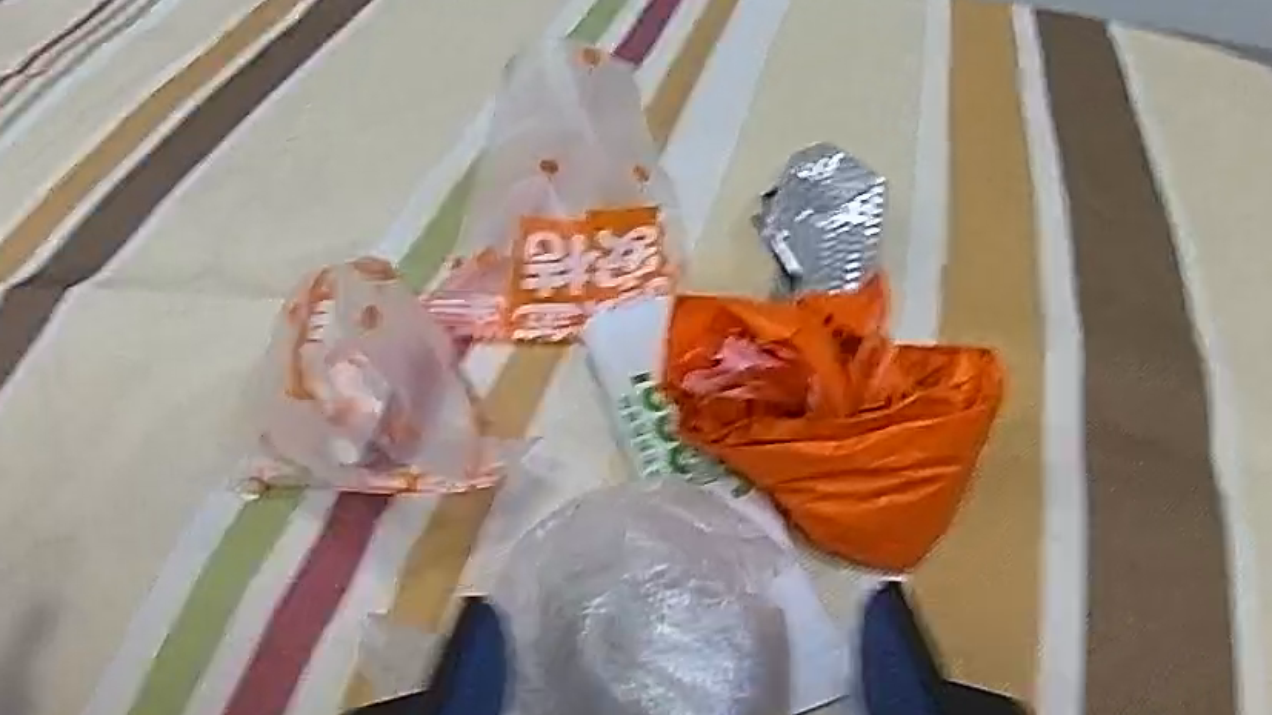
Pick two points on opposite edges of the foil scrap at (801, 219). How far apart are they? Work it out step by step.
True size ≈ 3.0 cm
Endpoints: (752, 219), (885, 219)
Apparent size = 885 − 752 = 133 px
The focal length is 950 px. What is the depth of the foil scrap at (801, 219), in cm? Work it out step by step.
Depth = focal length × true size / apparent size = 950 × 3.0 / 133 = 21.4 cm
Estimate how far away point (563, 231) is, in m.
0.20
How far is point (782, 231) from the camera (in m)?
0.21
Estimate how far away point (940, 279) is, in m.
0.21
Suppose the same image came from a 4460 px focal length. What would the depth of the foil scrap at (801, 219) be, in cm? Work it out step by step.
Depth = focal length × true size / apparent size = 4460 × 3.0 / 133 = 100.6 cm
